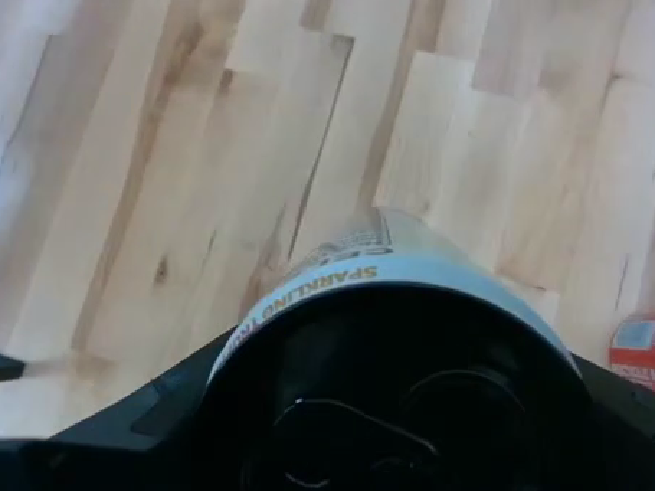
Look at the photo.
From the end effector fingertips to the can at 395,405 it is 4 centimetres.
